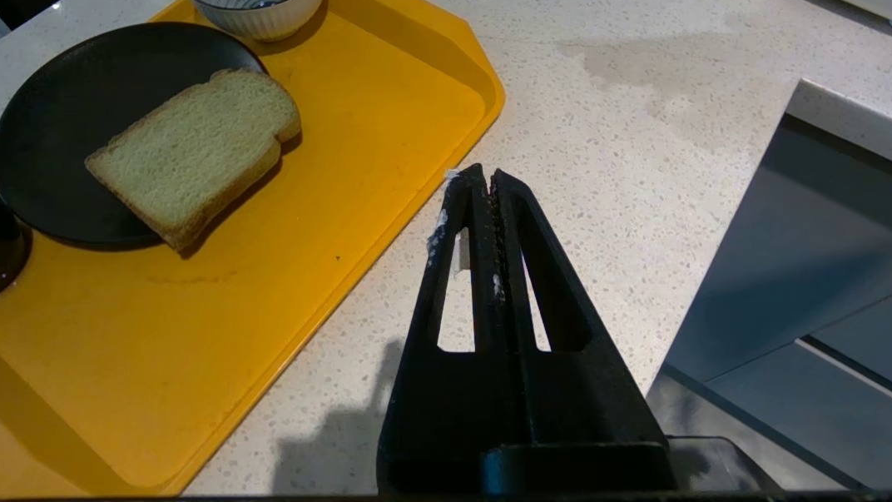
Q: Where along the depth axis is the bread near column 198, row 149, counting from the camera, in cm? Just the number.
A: 37.2
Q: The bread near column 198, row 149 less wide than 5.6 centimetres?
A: no
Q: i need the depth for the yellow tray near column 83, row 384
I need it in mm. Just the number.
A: 330
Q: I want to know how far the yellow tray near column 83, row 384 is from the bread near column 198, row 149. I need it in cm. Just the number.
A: 16.2
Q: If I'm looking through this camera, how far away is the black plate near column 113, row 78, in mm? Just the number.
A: 434
